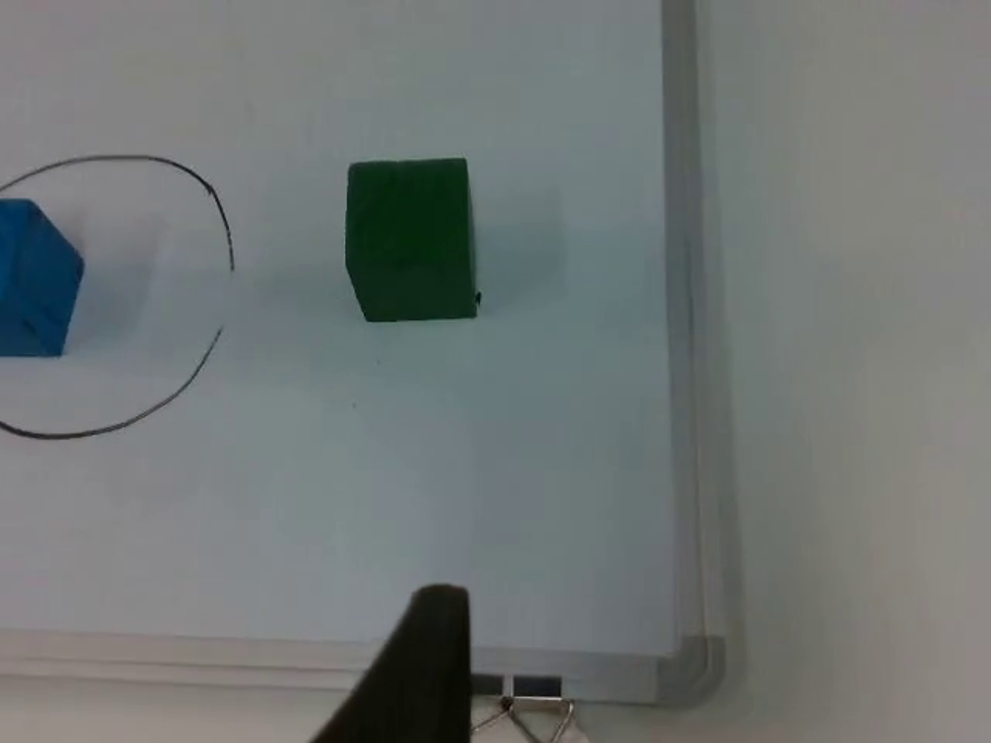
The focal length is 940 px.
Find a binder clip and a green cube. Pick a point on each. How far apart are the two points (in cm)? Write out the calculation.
Binder clip: at (528, 708), depth ≈ 34.0 cm
Green cube: at (412, 240), depth ≈ 36.1 cm
Difference across the image ≈ 17.7 cm
Depth difference = 36.1 - 34.0 = 2.1 cm
Straight-line distance = √(difference across the image² + depth difference²) = √(17.7² + 2.1²) = 17.8 cm
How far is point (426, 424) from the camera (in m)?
0.385
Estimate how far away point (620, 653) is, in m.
0.342
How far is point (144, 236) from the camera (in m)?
0.434
